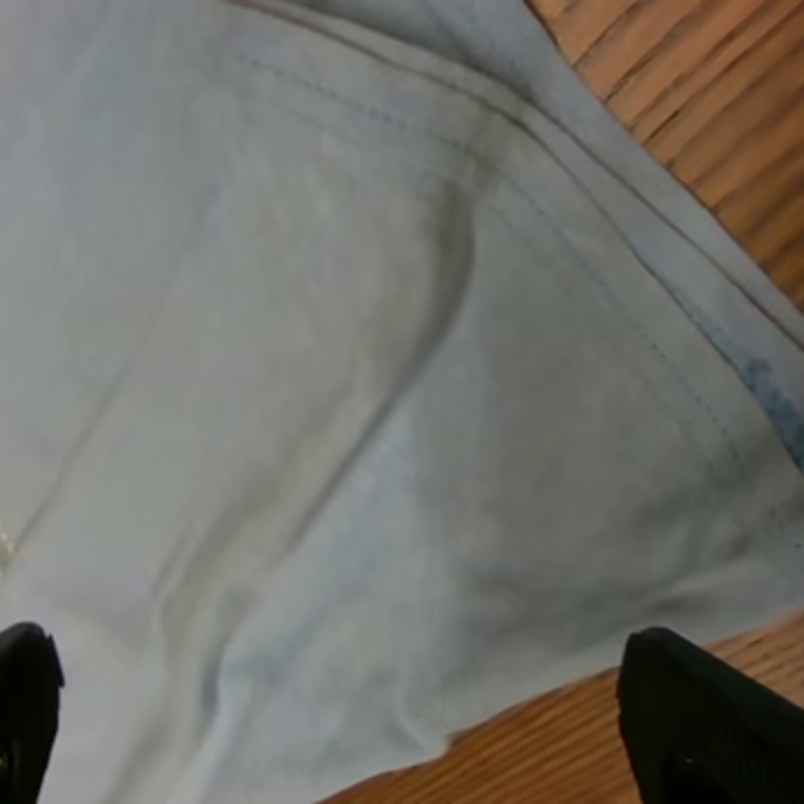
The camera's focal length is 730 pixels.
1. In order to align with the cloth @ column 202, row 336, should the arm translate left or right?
My answer: left.
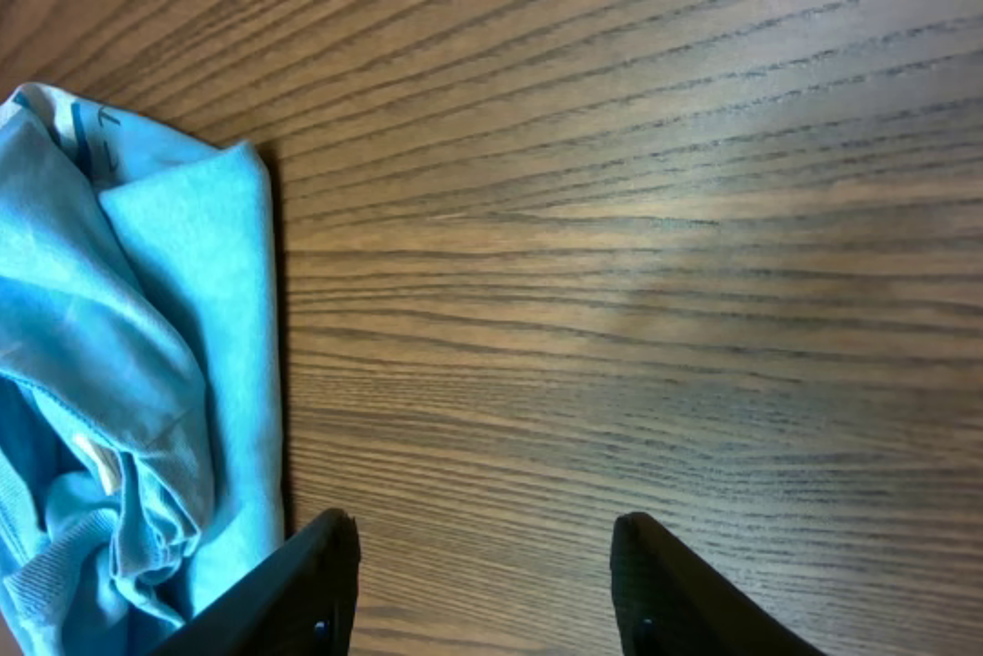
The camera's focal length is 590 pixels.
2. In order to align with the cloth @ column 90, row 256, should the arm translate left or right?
My answer: left.
